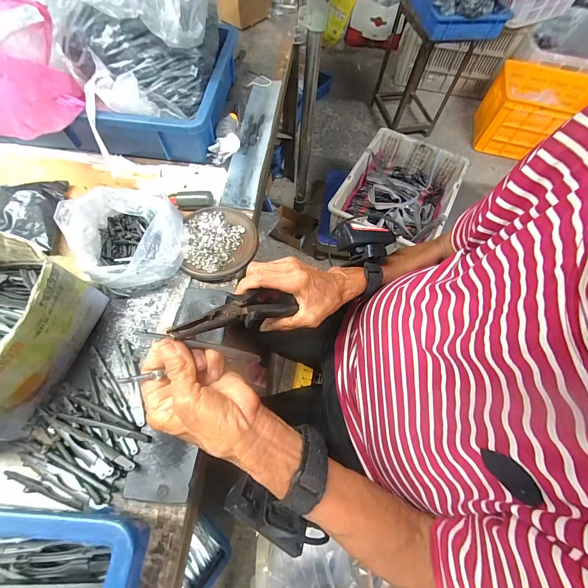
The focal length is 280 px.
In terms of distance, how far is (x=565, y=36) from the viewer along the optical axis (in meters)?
1.527

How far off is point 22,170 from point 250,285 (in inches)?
18.68

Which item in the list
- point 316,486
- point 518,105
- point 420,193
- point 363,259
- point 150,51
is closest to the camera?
point 316,486

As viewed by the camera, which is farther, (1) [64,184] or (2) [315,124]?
(2) [315,124]

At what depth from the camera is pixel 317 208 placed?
1.185 m

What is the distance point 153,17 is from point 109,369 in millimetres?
432

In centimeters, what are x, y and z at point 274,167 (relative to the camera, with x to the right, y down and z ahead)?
(-8.9, -57.0, 127.1)

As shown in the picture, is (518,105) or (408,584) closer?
(408,584)

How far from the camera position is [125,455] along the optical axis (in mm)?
264

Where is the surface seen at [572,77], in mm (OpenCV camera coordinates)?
(1312, -1018, 1326)

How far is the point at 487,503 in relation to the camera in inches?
7.94

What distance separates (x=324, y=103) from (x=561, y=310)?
70.54 inches

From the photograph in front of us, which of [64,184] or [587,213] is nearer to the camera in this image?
[587,213]

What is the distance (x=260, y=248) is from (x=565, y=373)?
2.486 ft

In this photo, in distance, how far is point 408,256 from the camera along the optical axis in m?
0.378

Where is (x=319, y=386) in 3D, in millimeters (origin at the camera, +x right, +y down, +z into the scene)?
(42, 153, 464)

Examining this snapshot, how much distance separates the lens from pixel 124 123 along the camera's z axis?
0.388 metres

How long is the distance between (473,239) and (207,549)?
2.932 ft

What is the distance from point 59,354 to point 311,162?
133.9cm

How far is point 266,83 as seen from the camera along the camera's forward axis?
21.71 inches

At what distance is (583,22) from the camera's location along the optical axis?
4.860 feet

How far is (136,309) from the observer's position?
344 mm

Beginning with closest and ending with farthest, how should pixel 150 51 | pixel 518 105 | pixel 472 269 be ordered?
pixel 472 269, pixel 150 51, pixel 518 105
